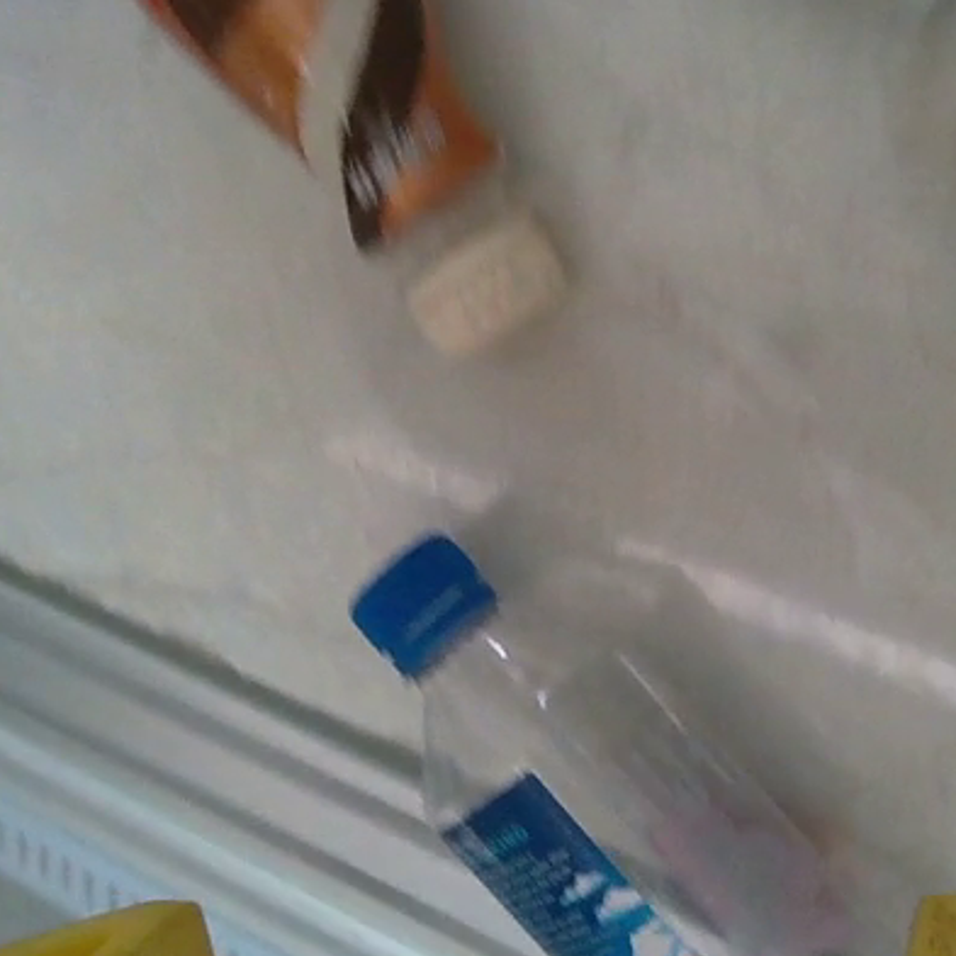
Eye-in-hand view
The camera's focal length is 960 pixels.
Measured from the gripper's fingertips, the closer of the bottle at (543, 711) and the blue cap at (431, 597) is the blue cap.
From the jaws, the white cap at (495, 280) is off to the left as seen in the photo.
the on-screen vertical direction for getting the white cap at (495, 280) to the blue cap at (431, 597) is down
